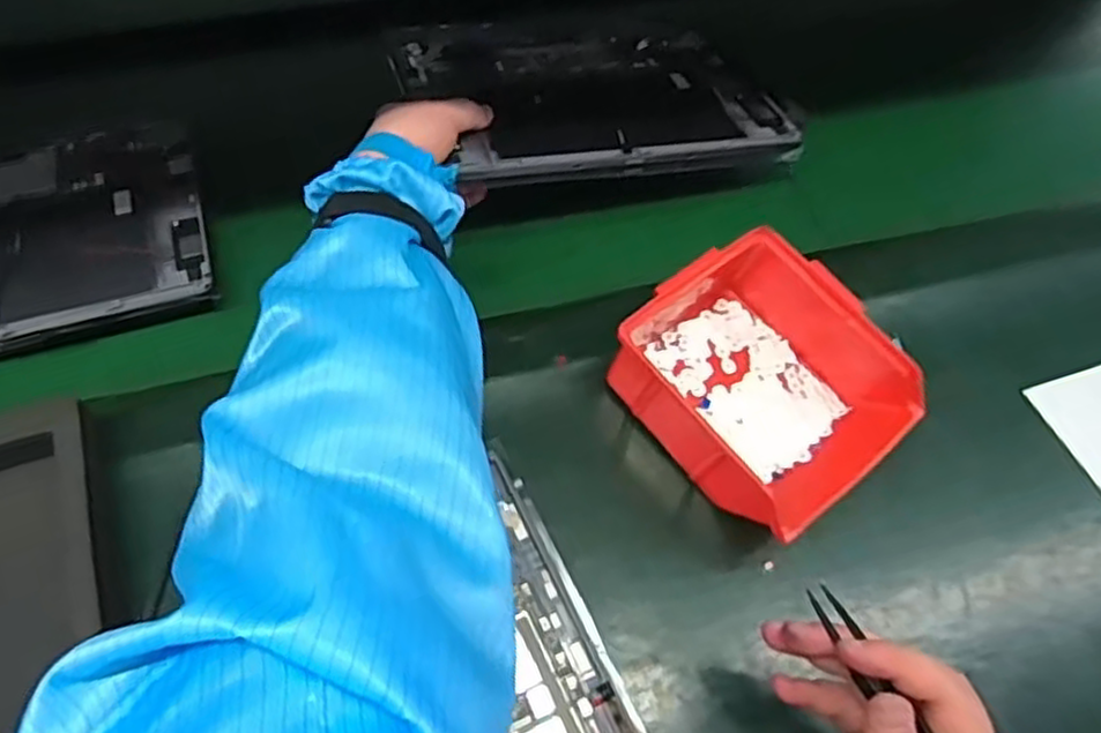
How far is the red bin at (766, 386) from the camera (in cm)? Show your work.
Edges: (659, 284), (848, 493)
Actual span ≈ 15.9 cm
Span in pixels = sqrt((848 - 659)^2 + (493 - 284)^2) = 282 px
Focal length ≈ 800 px
Depth = focal length * actual span / span in pixels = 800 * 15.9 / 282 = 45.1 cm
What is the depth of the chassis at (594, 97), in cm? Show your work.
Edges: (405, 97), (776, 97)
Actual span ≈ 26.0 cm
Span in pixels = 776 - 405 = 371 px
Depth = focal length * actual span / span in pixels = 800 * 26.0 / 371 = 56.1 cm
